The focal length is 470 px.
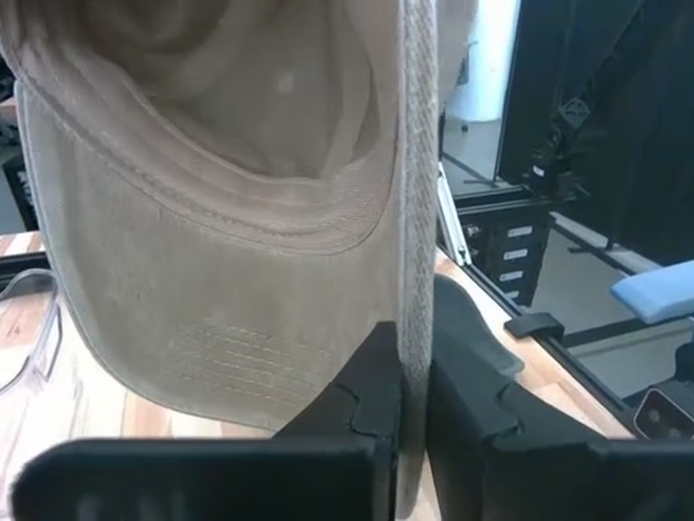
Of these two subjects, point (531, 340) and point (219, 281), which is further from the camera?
point (531, 340)

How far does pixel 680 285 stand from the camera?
77.2cm

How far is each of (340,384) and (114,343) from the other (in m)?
0.139

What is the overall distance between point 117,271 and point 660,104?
2465mm

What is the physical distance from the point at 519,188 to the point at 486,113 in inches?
123.55

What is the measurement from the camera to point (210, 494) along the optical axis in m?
0.037

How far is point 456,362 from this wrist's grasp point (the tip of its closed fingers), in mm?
28

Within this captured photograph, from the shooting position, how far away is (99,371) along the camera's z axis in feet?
1.538

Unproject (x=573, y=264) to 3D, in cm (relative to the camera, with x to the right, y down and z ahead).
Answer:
(114.7, 1.8, 231.4)

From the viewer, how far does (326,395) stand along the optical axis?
7.0cm

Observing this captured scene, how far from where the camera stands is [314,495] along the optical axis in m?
0.036

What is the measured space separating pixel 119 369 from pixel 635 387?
1.792 meters

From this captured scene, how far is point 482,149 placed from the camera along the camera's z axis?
353.2cm

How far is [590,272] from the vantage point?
223.6 centimetres

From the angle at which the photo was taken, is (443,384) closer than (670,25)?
Yes

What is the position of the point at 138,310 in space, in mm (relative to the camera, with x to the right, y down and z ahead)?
(-79, 19, 181)

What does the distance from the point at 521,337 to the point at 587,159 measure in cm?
39.8

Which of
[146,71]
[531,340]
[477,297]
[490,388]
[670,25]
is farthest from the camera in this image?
[670,25]

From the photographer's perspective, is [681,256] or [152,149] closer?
[152,149]

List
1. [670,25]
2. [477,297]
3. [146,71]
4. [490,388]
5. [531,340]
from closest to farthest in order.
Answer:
1. [490,388]
2. [146,71]
3. [531,340]
4. [477,297]
5. [670,25]

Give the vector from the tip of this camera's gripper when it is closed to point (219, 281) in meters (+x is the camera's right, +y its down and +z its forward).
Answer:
(-0.063, -0.012, 0.072)

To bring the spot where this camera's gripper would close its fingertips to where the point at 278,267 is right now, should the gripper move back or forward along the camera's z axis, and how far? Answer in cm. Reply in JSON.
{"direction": "forward", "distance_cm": 6.5}

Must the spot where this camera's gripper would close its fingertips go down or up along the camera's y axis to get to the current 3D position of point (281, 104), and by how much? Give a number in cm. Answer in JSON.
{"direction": "up", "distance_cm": 7.8}

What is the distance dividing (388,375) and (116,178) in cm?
14.0

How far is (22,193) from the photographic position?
2.367 m

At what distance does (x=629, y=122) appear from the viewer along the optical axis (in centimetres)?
217.9

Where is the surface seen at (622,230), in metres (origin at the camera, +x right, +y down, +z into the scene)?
(1.427, -0.154, 2.351)
